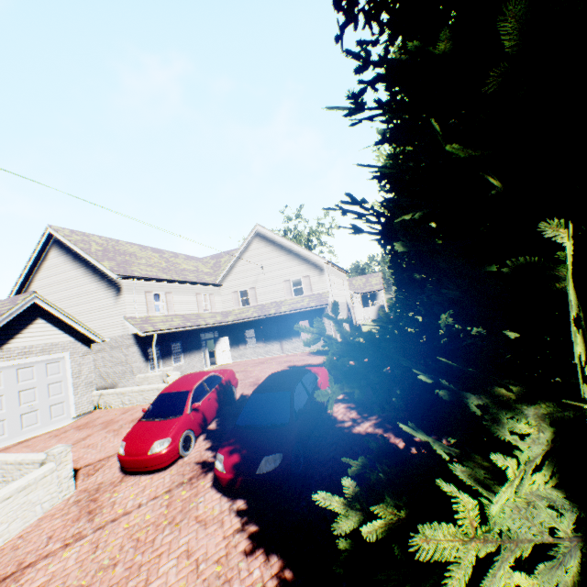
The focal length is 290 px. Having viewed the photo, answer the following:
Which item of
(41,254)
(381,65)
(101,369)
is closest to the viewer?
(381,65)

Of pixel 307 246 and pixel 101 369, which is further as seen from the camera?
pixel 307 246

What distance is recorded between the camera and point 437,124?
2.90m

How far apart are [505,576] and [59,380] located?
1694 cm

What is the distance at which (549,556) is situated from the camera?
214 cm

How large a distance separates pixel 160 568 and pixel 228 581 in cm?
144

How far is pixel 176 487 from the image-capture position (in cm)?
737

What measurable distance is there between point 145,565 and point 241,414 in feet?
11.0

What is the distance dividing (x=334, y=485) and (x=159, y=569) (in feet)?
11.5

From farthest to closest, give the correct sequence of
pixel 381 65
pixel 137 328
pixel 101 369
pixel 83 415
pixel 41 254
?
pixel 41 254
pixel 101 369
pixel 137 328
pixel 83 415
pixel 381 65

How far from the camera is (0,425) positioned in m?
11.2

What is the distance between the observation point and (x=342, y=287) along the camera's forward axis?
1165 inches

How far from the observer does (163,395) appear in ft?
32.6

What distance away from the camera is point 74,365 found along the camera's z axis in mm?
14031

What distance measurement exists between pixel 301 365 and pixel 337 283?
13.1 metres

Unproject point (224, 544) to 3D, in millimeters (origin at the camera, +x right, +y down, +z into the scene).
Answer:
(-1279, 4634, 5422)

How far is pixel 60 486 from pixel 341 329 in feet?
32.1

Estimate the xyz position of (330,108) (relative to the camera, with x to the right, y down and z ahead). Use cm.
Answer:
(34, -169, 269)

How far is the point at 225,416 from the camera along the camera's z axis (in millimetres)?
10594

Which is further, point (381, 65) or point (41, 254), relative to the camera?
point (41, 254)

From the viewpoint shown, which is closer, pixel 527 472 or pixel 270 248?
pixel 527 472

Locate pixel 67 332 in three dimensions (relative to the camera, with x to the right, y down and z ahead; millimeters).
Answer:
(-10784, 1859, 14000)

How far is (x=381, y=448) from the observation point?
2.93m
